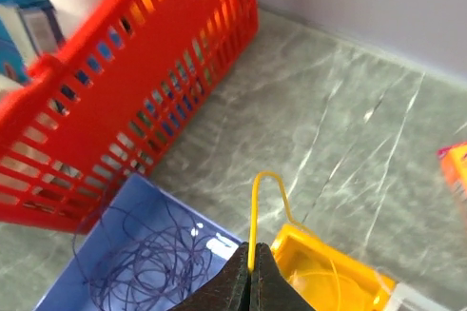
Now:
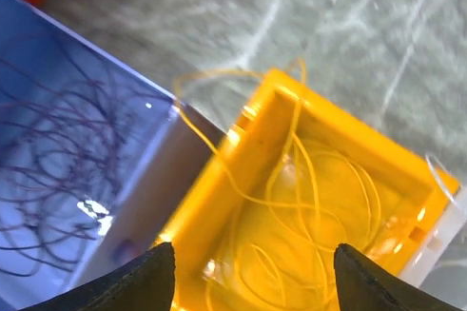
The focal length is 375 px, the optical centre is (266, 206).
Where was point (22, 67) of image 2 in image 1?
[136, 216]
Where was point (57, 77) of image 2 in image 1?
[155, 222]
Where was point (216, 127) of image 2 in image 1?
hidden
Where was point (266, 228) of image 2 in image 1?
out of view
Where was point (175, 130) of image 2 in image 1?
hidden
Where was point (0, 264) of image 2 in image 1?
out of view
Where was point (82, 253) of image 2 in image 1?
out of view
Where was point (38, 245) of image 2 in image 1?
out of view
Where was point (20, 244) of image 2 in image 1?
out of view
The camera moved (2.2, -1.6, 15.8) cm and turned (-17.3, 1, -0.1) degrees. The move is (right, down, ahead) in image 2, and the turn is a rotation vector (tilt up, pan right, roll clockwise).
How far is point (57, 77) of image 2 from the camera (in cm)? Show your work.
Same point in image 1: (155, 222)
Lens distortion: small
With the camera's turn undone = (155, 222) rotated by (17.3, -1, 0.1) degrees = (144, 106)
Disparity in x = 144 - 57 = 87 px
Pixels from centre = 144 - 266 = -122 px
Depth = (focal length * move right - pixels from centre * move ahead) / disparity = (375 * 2.2 - (-122) * 15.8) / 87 = (825 - (-1927.6)) / 87 = 2752.6 / 87 = 31.6 cm
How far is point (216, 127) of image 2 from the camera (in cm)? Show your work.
Same point in image 1: hidden, so can't triangulate
Estimated depth ~ 28.8 cm
